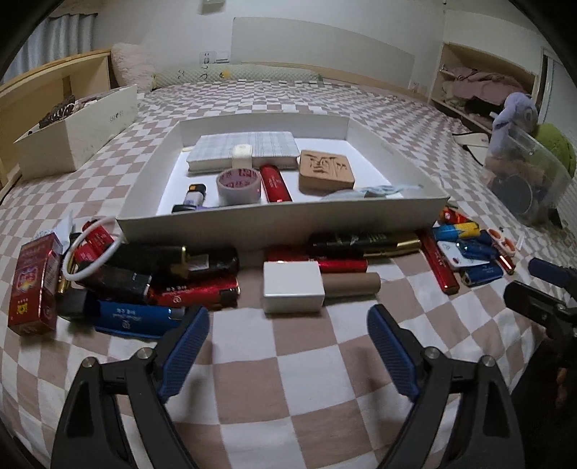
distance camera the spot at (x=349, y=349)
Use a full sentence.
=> The depth of the spot at (x=349, y=349) is 12.6 centimeters.
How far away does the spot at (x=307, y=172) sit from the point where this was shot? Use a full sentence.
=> The distance from the camera to the spot at (x=307, y=172) is 23.3 centimeters.
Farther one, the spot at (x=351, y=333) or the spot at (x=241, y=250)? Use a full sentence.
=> Measured from the camera, the farther of the spot at (x=351, y=333) and the spot at (x=241, y=250) is the spot at (x=241, y=250).
